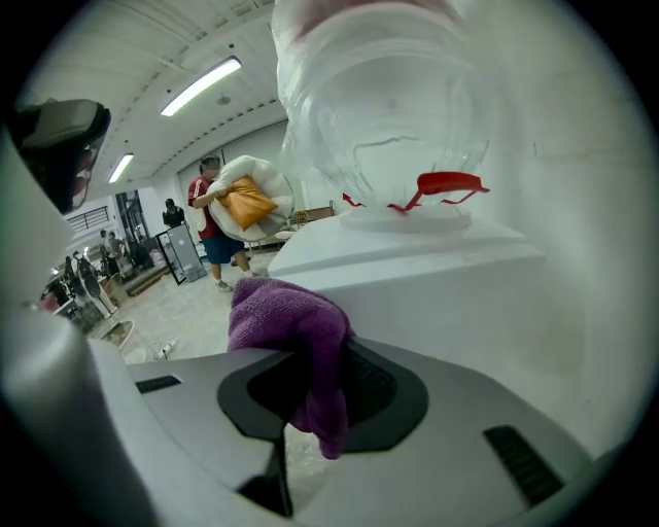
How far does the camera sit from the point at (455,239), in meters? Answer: Seen from the camera, the point at (455,239) lies at a depth of 0.116 m.
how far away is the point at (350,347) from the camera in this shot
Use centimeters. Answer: In this image, the depth of the point at (350,347) is roughly 8.5 cm.
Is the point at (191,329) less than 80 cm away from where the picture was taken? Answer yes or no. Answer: no
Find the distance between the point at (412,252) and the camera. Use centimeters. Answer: The point at (412,252) has a depth from the camera of 11.4 cm.
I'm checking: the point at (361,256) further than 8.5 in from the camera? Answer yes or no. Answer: no
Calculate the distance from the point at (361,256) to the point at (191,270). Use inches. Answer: Going straight from the point at (361,256) to the point at (191,270) covers 133.3 in.
